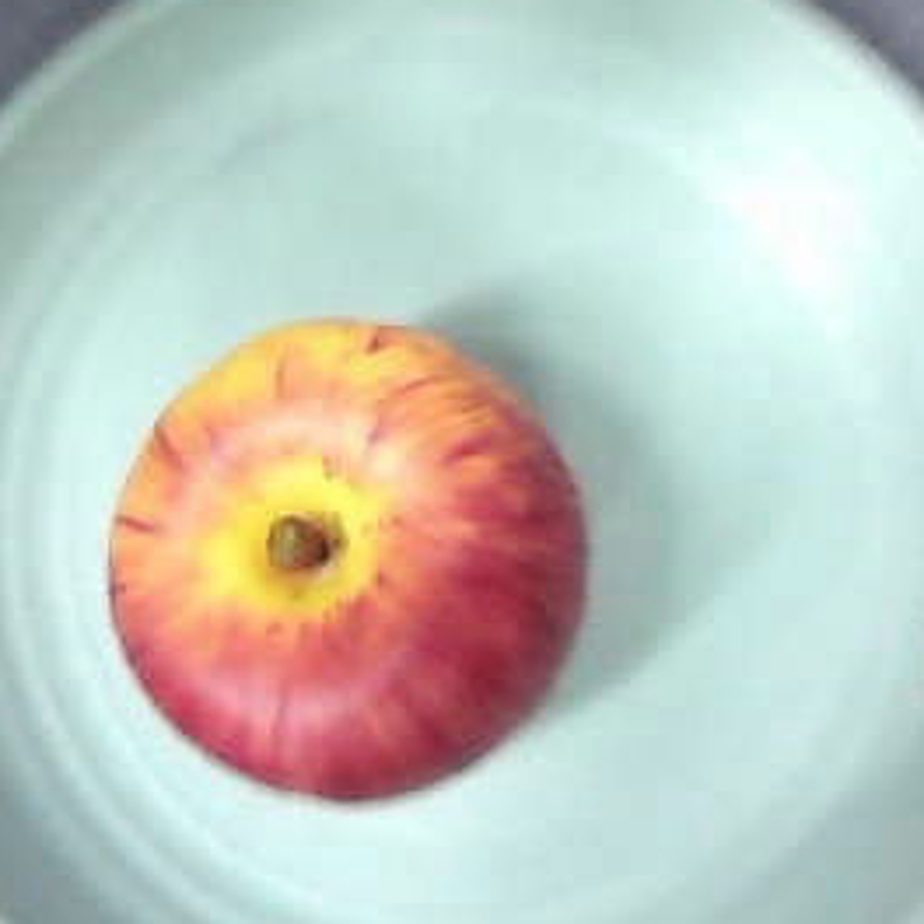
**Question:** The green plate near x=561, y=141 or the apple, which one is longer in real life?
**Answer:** The green plate.

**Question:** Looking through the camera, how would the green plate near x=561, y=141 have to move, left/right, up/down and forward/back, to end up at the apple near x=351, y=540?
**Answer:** 3.5 cm left, then 6.1 cm down, then 7.2 cm back.

